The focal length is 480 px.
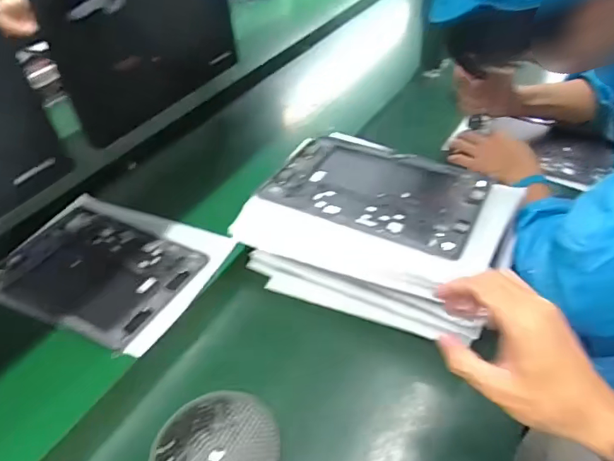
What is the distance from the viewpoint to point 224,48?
937 mm

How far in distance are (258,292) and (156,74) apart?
436 mm

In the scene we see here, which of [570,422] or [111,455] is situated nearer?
[570,422]

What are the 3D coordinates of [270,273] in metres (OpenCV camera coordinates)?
(-0.046, 0.054, 0.614)

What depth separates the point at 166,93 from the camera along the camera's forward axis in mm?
860

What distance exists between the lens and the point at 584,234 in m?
0.448

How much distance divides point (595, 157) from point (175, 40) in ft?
2.285

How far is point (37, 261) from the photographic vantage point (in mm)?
691

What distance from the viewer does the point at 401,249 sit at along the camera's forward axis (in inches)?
20.52

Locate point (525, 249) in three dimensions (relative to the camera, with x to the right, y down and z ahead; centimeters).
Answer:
(26.3, 2.3, 55.7)

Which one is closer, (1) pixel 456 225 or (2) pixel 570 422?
(2) pixel 570 422

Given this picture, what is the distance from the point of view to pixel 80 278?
657 millimetres

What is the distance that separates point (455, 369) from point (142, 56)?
66.6cm

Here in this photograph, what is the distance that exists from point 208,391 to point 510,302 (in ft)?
1.057

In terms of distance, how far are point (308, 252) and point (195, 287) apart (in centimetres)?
15.5

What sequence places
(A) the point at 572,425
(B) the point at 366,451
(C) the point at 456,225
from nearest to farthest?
(A) the point at 572,425 → (B) the point at 366,451 → (C) the point at 456,225

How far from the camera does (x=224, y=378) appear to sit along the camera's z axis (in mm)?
520

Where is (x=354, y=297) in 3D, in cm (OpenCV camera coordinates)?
(5.7, 7.8, 56.3)

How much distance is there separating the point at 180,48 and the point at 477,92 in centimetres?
53.3

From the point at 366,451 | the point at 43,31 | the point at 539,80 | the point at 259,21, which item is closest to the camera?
the point at 366,451

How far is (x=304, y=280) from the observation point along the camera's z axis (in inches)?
23.45

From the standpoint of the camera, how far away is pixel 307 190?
59.5cm
